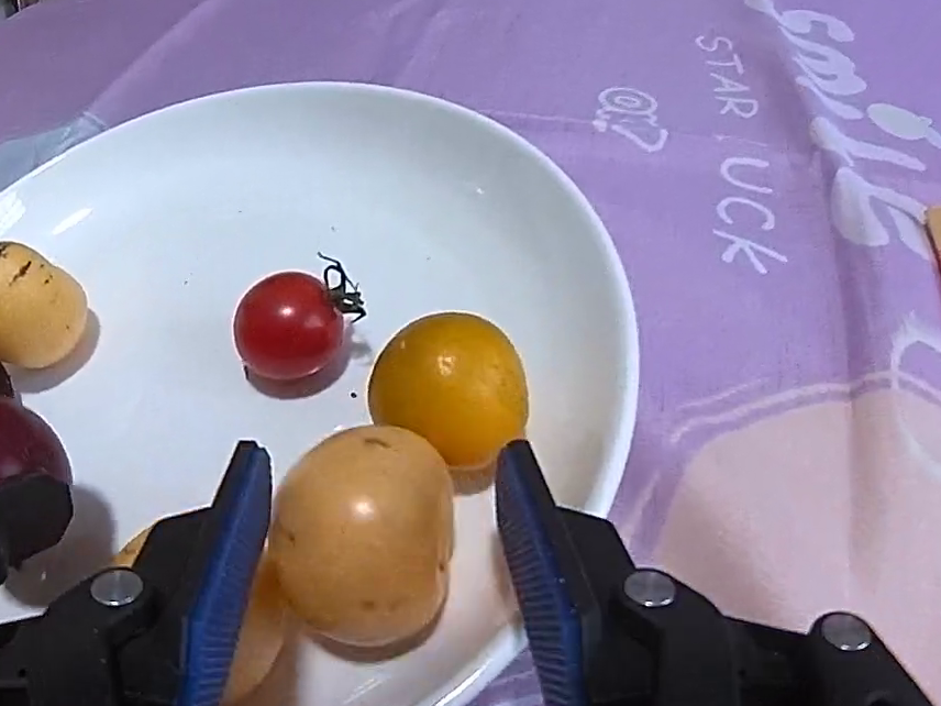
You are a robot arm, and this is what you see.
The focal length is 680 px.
Operator: Suppose a hand passes sideways just in front of the lens, blocking the orange-yellow fruit located at (450, 387) earlier than the cherry tomato located at (288, 324). From which side, right or left, did it enter?
Robot: right
Operator: If I nudge the cherry tomato located at (288, 324) closer to the orange-yellow fruit located at (450, 387), which way does it travel in the photo, left or right?
Robot: right
